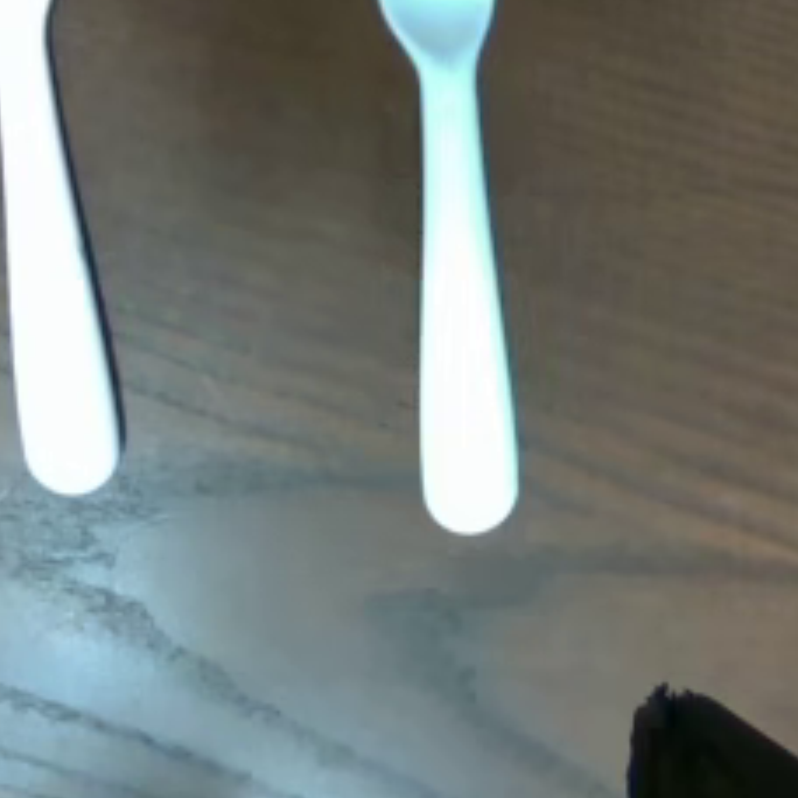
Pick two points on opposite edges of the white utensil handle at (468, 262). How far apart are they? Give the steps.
True span: about 10.4 cm
Edge pixels: (468, 78), (468, 533)
Span in the image = 533 - 78 = 455 px
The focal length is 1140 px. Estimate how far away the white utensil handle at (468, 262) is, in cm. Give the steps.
Distance = focal length * true span / span in the image = 1140 * 10.4 / 455 = 26.1 cm
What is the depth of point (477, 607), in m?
0.270
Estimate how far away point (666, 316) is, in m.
0.261
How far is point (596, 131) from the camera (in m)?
0.255
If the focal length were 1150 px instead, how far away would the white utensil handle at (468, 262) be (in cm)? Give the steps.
Distance = focal length * true span / span in the image = 1150 * 10.4 / 455 = 26.3 cm
